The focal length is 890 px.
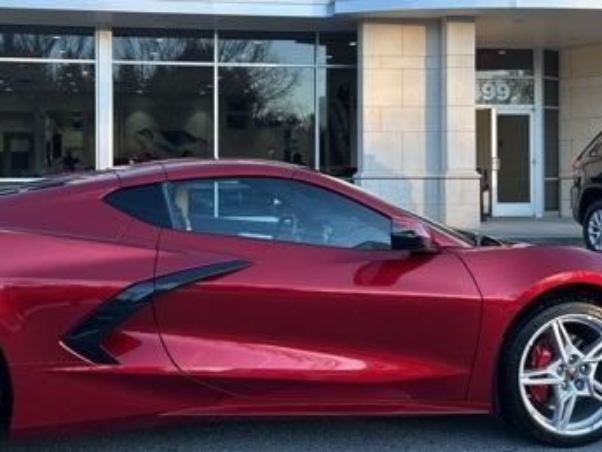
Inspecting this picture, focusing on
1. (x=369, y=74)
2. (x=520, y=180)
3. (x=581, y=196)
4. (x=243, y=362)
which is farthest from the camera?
(x=520, y=180)

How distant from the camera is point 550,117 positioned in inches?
750

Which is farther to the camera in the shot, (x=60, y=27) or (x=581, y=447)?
(x=60, y=27)

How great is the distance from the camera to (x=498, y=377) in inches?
172

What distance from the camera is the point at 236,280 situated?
13.1 ft

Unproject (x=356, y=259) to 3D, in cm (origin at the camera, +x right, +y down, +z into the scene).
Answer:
(26, 15, 419)

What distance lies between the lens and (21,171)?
15688 millimetres

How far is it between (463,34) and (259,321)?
12.5 metres

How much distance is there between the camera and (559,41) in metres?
17.9

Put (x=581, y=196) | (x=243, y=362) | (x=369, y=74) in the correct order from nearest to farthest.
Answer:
(x=243, y=362) < (x=581, y=196) < (x=369, y=74)

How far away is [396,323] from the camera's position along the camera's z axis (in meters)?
4.15

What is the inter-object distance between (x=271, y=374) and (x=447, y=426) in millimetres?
1239

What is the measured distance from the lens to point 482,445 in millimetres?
4478

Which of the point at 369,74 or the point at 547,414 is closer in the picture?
the point at 547,414

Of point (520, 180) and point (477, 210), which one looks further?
point (520, 180)

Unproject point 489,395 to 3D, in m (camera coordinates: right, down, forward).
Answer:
(0.88, 0.79, 4.34)

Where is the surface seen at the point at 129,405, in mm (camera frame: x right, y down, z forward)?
(-744, 780, 3890)

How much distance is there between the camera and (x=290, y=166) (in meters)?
4.48

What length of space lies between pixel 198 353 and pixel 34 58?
510 inches

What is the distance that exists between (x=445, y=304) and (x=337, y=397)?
65 centimetres

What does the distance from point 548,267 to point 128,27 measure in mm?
12798

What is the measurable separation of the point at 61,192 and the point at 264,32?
13.1 metres

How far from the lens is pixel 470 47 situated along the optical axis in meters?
15.6
